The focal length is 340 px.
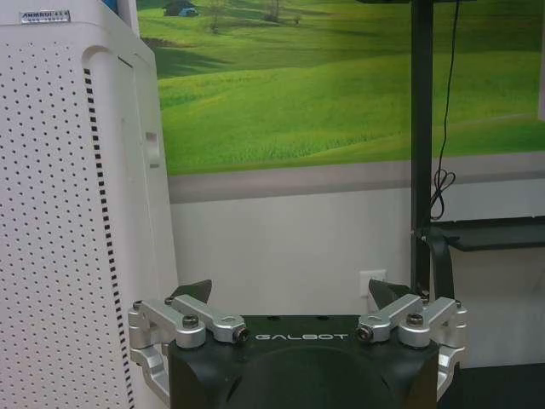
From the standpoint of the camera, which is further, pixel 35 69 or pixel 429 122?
pixel 429 122

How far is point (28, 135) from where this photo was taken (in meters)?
0.500

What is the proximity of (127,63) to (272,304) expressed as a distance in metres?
0.784

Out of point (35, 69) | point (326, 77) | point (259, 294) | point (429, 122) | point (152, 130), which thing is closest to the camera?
point (35, 69)

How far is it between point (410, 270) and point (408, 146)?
1.270 ft

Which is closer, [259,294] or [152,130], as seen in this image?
[152,130]

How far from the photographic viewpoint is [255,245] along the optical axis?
1039 mm

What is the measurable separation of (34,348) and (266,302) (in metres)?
0.644

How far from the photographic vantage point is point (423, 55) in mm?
846

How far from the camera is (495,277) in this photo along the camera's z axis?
1.079 m

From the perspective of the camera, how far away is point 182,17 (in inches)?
36.65

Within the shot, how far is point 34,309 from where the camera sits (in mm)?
541

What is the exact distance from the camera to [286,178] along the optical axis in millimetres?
1008

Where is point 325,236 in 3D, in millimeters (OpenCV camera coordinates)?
(162, 83, 1040)

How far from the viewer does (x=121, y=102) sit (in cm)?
54.3

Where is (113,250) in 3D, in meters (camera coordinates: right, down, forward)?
(-0.256, 0.065, 0.538)

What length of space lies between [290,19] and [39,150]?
74.1cm

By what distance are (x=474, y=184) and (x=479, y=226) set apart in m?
0.164

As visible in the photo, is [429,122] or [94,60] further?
[429,122]

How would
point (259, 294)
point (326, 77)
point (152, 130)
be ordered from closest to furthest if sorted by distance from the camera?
point (152, 130) → point (326, 77) → point (259, 294)

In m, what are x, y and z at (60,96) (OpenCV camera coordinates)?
(-0.313, -0.166, 0.492)

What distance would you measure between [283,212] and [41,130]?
65.9 centimetres

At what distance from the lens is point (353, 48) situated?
3.134 ft
